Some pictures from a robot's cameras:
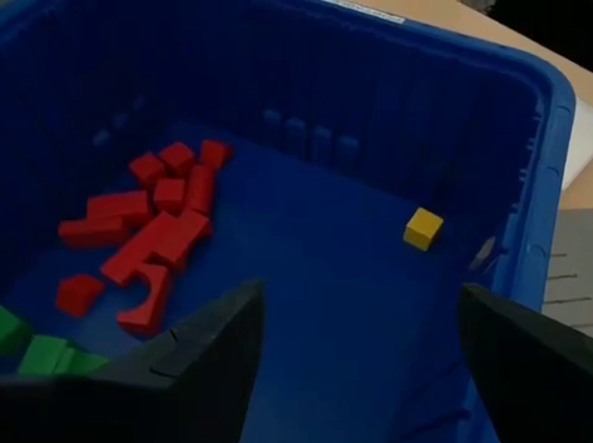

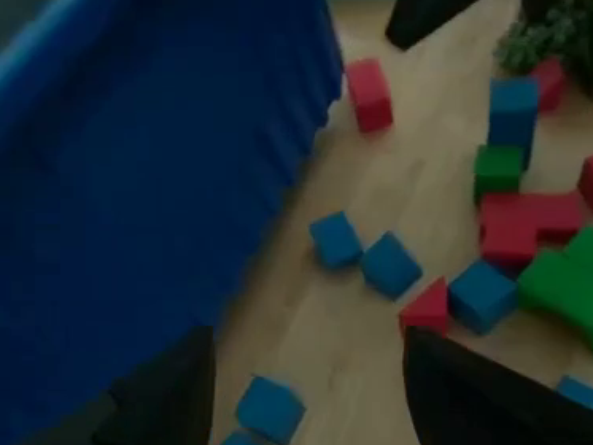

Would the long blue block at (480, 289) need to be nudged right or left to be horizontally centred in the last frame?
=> left
